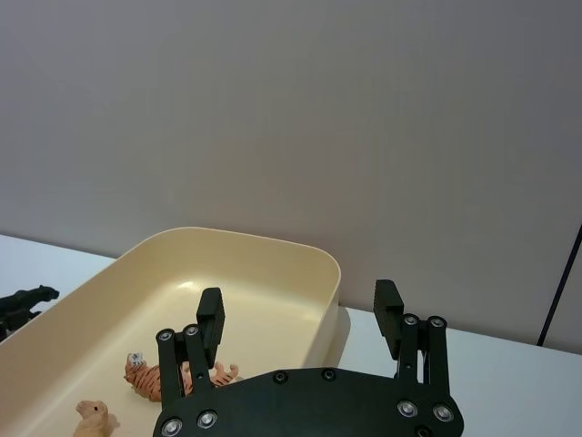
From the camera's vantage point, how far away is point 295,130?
34.1 centimetres

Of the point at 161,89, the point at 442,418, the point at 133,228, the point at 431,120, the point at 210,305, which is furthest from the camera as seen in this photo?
the point at 133,228

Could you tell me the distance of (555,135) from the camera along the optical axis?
0.269 meters

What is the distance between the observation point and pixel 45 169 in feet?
1.642

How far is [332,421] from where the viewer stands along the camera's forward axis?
0.100 meters

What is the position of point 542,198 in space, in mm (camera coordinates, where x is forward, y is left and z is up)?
(294, -209, 17)

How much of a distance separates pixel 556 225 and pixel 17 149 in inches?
25.51

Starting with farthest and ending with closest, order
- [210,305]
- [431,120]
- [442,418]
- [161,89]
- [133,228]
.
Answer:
[133,228]
[161,89]
[431,120]
[210,305]
[442,418]

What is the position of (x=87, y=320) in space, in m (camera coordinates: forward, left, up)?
(0.368, 0.209, -0.105)

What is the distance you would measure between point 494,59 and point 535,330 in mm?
266

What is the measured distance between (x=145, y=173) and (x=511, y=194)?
391mm

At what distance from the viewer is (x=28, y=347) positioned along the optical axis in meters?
0.316

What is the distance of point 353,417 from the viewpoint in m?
0.101

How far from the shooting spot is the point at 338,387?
110 millimetres

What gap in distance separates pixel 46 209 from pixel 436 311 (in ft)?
1.869

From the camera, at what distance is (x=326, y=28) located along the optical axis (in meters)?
0.287

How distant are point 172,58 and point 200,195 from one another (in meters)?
0.150

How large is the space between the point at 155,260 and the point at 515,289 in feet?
1.300

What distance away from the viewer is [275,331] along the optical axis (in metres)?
0.398

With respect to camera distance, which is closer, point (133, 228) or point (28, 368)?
point (28, 368)

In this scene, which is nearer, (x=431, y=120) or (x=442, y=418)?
(x=442, y=418)

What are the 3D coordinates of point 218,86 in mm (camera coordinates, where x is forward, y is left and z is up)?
(346, 69, 128)

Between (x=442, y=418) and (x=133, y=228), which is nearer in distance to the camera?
(x=442, y=418)
